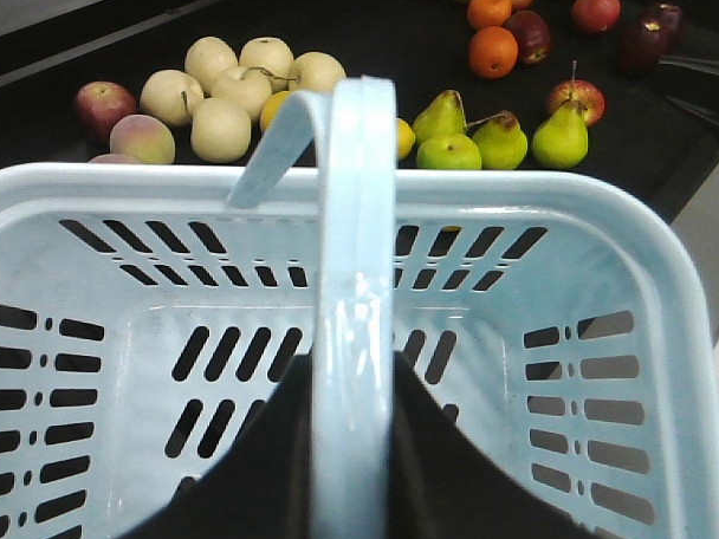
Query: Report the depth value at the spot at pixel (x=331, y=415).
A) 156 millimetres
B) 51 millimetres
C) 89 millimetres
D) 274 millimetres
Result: C
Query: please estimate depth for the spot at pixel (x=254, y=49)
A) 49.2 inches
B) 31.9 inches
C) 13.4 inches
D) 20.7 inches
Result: B
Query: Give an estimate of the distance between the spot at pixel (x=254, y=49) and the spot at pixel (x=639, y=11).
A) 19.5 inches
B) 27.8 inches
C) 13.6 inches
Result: B
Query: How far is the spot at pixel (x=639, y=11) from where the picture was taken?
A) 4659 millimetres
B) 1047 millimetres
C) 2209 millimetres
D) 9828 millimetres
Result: B
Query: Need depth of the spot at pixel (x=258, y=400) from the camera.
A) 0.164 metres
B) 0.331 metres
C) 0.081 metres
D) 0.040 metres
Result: B
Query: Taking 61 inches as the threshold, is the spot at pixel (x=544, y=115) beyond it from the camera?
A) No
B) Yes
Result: A
